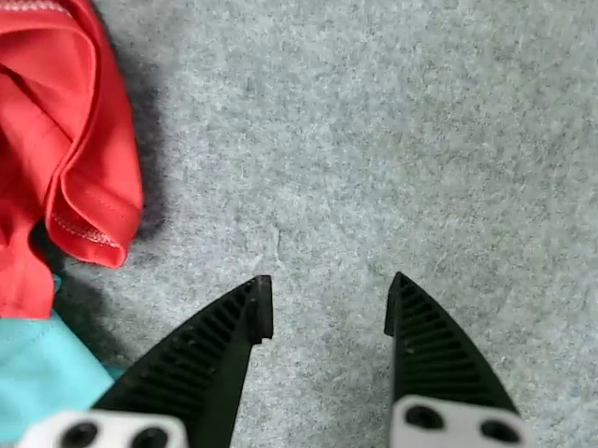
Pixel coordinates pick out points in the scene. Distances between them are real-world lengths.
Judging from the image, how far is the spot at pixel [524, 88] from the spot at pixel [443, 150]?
4.6cm.
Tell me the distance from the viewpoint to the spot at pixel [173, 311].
21.8cm.
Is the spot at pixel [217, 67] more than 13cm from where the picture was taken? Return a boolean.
True
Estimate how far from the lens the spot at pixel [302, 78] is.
19.1cm.
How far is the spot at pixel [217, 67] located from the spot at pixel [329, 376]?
16.7cm.
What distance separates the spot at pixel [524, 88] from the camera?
19.8cm.
